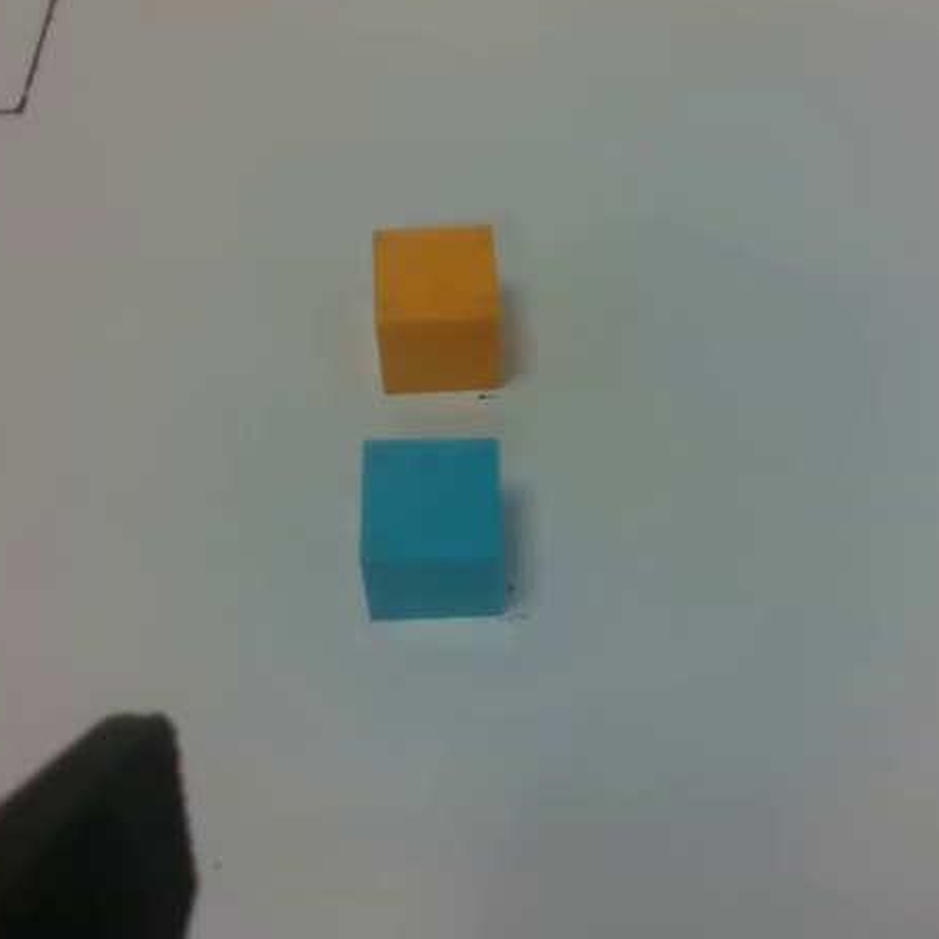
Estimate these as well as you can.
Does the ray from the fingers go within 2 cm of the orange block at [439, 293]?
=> Nope
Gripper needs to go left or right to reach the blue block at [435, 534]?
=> Left
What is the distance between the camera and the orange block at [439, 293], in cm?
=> 41.1 cm
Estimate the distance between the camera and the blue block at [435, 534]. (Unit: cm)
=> 35.8 cm
